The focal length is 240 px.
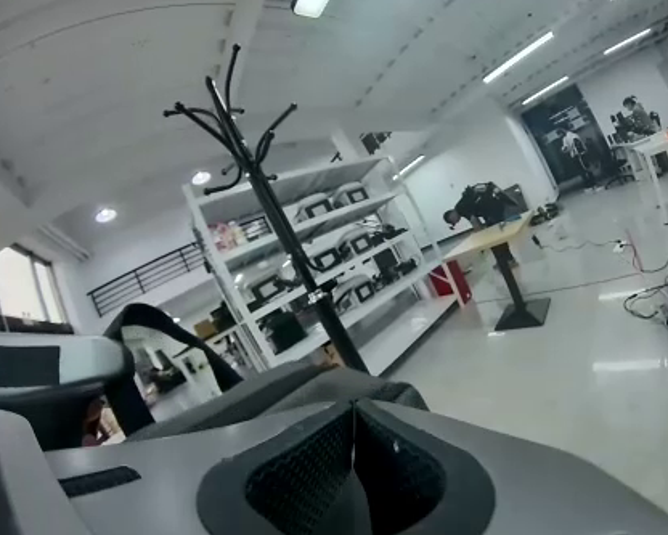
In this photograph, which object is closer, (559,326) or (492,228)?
(559,326)

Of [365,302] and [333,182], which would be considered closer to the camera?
[365,302]

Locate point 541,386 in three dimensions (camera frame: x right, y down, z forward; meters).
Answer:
(1.067, 0.603, 0.909)

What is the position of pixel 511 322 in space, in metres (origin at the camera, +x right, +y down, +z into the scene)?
(1.375, 0.411, 1.574)

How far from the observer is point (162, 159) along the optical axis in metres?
1.951

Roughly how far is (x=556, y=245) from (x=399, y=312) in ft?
7.559

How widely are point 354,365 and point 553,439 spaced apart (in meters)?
0.949

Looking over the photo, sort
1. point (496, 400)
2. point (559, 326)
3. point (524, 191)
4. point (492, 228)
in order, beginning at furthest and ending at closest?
point (524, 191) > point (492, 228) > point (559, 326) > point (496, 400)

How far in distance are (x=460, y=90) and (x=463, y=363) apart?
459.9cm

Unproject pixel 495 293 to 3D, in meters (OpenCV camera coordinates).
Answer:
(1.729, 0.260, 2.272)

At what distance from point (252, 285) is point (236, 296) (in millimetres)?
294

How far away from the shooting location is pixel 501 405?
3.185 ft

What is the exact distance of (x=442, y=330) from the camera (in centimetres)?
216.7

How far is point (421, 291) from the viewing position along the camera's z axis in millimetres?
2871

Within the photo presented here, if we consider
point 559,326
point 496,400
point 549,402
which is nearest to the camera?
point 549,402

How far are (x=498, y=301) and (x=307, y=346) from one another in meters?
1.865

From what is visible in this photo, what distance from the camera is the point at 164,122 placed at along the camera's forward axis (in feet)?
5.843

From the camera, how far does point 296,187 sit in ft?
6.995

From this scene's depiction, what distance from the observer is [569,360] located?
921 millimetres

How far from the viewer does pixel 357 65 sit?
2.233 metres

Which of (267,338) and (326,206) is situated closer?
(267,338)

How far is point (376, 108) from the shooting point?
10.689 feet

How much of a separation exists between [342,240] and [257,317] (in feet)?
3.420
